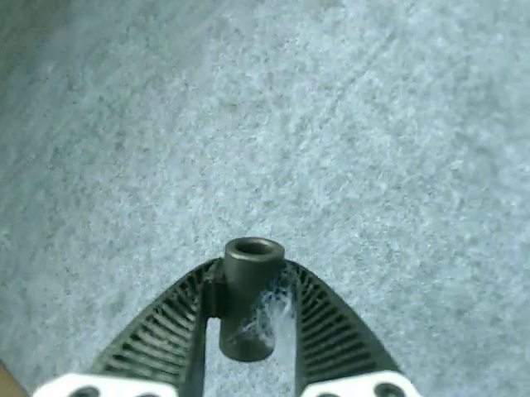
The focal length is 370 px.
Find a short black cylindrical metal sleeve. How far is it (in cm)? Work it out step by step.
Position in the image: (252, 262)
Opposite edges: (249, 362), (254, 238)
Apparent size = √((254 - 249)² + (362 - 238)²) = 124 px
Actual size ≈ 3.8 cm
Depth = focal length · actual size / apparent size = 370 · 3.8 / 124 = 11.3 cm
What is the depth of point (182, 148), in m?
0.208
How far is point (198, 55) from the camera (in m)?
0.214
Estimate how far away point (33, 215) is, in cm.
23.8
